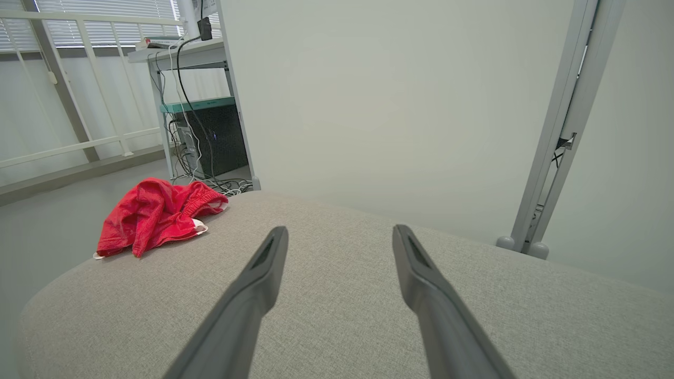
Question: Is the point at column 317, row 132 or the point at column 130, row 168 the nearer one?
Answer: That would be the point at column 317, row 132.

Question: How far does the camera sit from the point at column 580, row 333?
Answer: 254 mm.

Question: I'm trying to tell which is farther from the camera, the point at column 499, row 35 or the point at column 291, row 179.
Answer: My answer is the point at column 291, row 179.

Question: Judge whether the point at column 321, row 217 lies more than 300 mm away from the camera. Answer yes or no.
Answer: Yes

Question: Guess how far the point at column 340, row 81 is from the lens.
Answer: It's about 736 mm away.

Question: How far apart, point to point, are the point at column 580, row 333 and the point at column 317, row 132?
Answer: They're about 780 mm apart.

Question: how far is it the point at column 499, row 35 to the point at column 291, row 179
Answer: Just about 757 mm.

